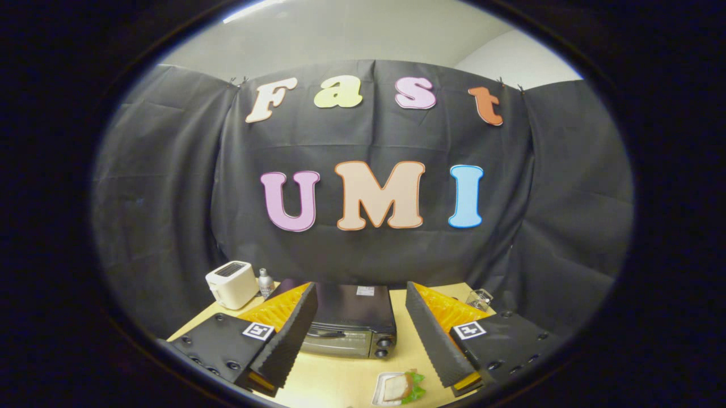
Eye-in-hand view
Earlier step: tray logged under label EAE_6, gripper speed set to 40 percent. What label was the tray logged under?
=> The tray was logged under label EAE_6.
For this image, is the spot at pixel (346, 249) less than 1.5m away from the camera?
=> yes
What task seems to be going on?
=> It isn't certain, but the open gripper facing a toaster oven, with food on a tray nearby, suggests a kitchen task.
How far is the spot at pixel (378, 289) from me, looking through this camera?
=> approx. 0.49m
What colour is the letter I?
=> The letter I is light blue.
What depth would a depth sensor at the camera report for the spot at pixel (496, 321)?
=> approx. 0.06m
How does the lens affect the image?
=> It gives a distorted fisheye view, with a dark border around a rounded image.
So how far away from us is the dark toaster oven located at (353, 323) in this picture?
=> approx. 0.34m
